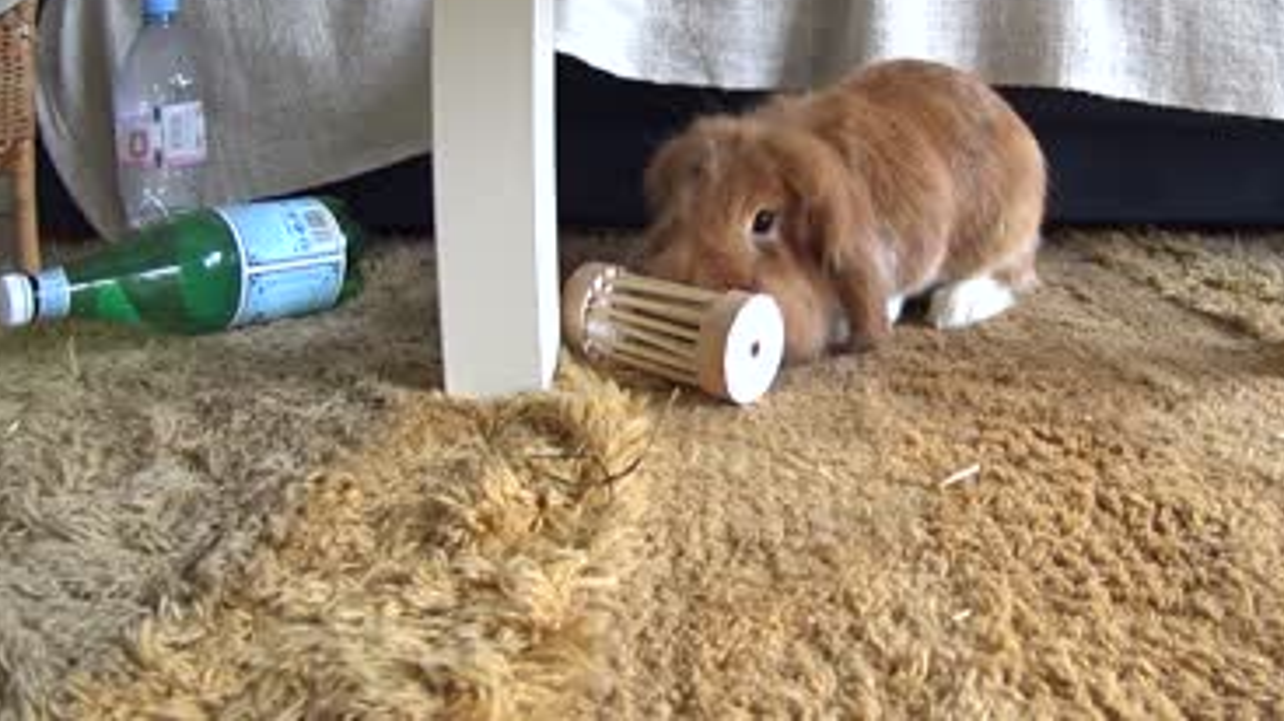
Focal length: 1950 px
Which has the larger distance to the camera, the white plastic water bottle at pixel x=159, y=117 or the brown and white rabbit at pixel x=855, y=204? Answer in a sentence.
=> Of the two, the white plastic water bottle at pixel x=159, y=117 and the brown and white rabbit at pixel x=855, y=204, the farther is the white plastic water bottle.
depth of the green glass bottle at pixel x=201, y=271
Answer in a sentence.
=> The green glass bottle at pixel x=201, y=271 sits 151.0 cm from the camera.
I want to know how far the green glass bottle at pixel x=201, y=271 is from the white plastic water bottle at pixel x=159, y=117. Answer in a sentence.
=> Taking depth into account, the green glass bottle at pixel x=201, y=271 and the white plastic water bottle at pixel x=159, y=117 are 37.9 cm apart.
